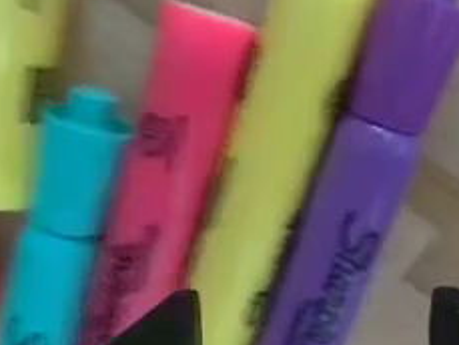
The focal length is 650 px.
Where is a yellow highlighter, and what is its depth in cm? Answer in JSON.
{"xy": [281, 157], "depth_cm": 12.2}
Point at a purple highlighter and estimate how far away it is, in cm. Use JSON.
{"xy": [329, 237], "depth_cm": 12.5}
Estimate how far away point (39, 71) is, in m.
0.129
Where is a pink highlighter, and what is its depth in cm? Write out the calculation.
Location: (163, 157)
Endpoints: (121, 177), (206, 198)
Size in the image = sqrt((206 - 121)**2 + (198 - 177)**2) = 88 px
Actual size ~ 1.7 cm
Distance from the camera = focal length * actual size / size in the image = 650 * 1.7 / 88 = 12.6 cm
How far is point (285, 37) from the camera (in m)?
0.116
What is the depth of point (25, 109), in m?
0.129
